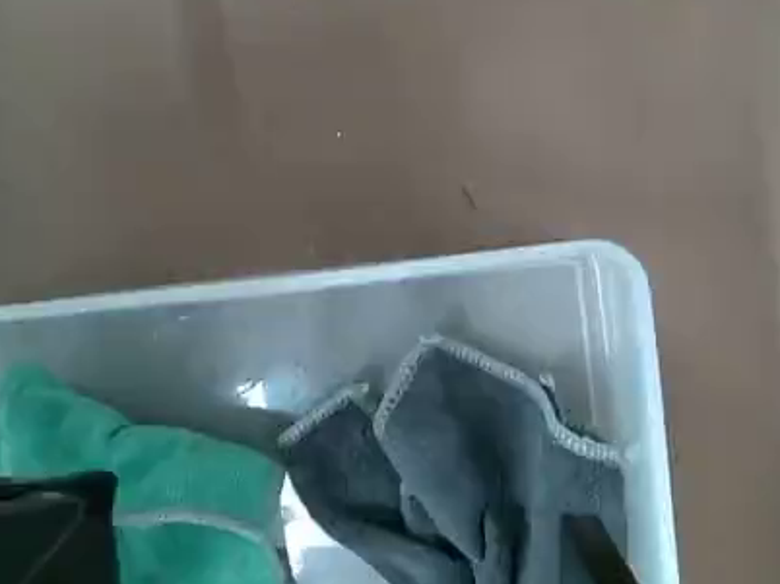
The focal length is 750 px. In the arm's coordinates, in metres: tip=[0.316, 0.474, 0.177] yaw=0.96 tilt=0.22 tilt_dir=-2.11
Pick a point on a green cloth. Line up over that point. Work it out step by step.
Green cloth: pixel (196, 495)
Going straight down, the gripper lands at: (451, 338)
Error right in the picture ≈ -0.093 m
Error up in the picture ≈ -0.055 m
Picture right, in the arm's axes = (cos(yaw), sin(yaw)) = (cos(0.96), sin(0.96)) = (0.574, 0.819)
Picture up, in the arm's axes = (-sin(yaw), cos(yaw)) = (-0.819, 0.574)
Move = error right · picture right + error up · picture up = -0.093 · (0.574, 0.819) + (-0.055) · (-0.819, 0.574) = (-0.008, -0.108) m
Goal = tip + move = (0.316, 0.474) + (-0.008, -0.108) = (0.308, 0.366) m
Distance to move = √((-0.008)² + (-0.108)²) = 0.108 m
Lined up before the move (within 0.02 m)? 0.108 ≥ 0.02, so no
